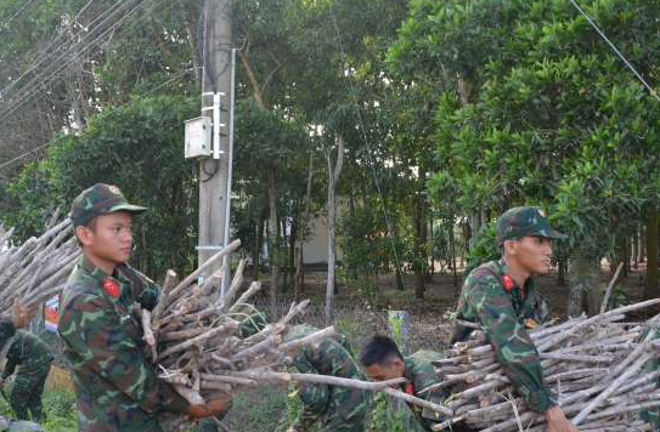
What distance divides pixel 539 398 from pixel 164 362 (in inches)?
68.9

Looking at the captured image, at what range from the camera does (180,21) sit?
13.4 metres

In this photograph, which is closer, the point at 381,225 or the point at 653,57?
the point at 653,57

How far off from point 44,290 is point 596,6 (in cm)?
511

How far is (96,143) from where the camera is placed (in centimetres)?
1121

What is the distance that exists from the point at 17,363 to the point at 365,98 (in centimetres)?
765

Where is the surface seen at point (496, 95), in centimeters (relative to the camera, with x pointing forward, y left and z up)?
(724, -154, 113)

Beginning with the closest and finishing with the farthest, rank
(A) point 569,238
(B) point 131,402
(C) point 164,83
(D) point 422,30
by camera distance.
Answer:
(B) point 131,402
(A) point 569,238
(D) point 422,30
(C) point 164,83

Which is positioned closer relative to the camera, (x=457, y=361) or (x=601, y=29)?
(x=457, y=361)

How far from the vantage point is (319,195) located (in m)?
18.7

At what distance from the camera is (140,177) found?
11736mm

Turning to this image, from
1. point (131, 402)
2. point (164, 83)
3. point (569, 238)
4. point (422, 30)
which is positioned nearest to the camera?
point (131, 402)

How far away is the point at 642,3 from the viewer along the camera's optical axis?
682 centimetres

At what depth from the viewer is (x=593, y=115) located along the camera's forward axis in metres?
6.99

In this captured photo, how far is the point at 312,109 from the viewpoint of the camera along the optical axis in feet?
47.9

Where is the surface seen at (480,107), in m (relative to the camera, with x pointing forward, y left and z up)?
(7.39, -1.42, 1.03)

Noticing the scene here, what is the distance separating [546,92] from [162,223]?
7.26 m

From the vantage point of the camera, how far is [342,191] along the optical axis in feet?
57.4

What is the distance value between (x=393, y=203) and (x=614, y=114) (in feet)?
33.5

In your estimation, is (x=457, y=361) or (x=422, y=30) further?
(x=422, y=30)

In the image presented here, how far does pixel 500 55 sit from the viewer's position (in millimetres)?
7554

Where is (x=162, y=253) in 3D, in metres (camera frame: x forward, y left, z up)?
(12.40, 2.71, -0.60)

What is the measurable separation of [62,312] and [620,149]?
16.7 ft
